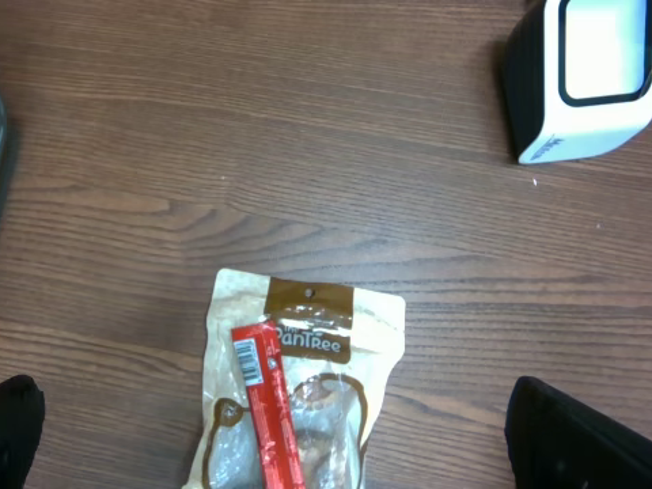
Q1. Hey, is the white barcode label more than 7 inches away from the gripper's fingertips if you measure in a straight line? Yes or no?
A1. Yes.

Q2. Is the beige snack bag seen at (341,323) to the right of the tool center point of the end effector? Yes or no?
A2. Yes.

